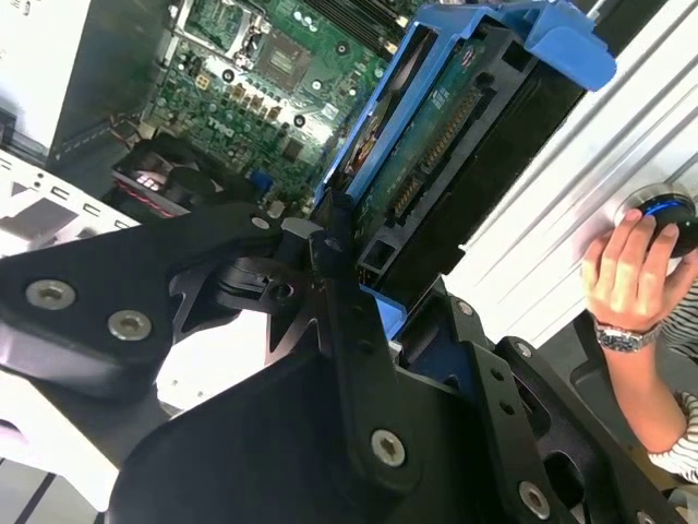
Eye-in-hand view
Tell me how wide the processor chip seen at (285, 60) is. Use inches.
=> Best guess: 1.7 inches.
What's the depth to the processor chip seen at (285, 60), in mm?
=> Its depth is about 380 millimeters.
